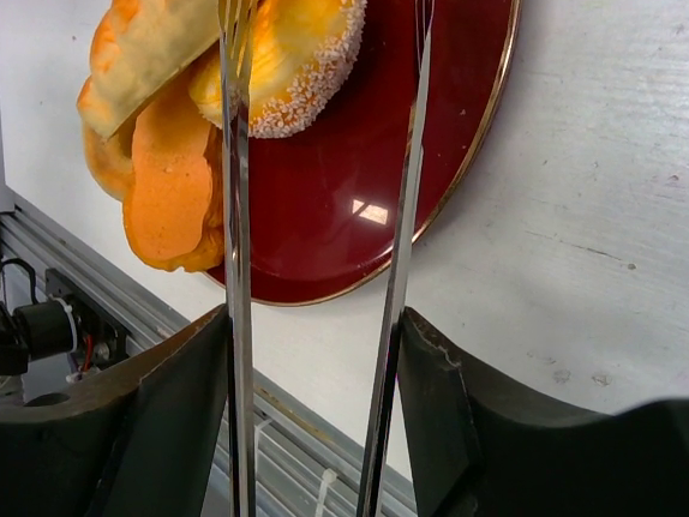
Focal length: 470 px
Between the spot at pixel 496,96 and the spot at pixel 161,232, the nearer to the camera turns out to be the spot at pixel 496,96.
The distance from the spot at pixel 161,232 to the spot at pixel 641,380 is 26.3 cm.
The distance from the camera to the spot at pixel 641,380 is 18.3 cm.
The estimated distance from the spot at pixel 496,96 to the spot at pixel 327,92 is 7.7 cm.
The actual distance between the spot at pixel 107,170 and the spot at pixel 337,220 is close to 16.7 cm.
